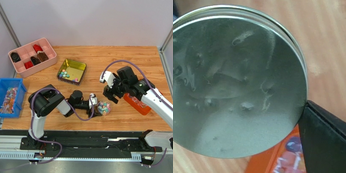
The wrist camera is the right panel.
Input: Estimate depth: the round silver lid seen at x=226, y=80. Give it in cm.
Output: roughly 13.1 cm
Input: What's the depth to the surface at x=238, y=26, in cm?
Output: roughly 11.9 cm
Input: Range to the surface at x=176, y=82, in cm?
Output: roughly 13.0 cm
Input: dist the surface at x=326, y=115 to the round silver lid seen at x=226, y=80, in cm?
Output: roughly 4.8 cm
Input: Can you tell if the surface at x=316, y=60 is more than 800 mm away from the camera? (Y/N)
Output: N
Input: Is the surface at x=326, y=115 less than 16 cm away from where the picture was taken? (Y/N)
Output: Y
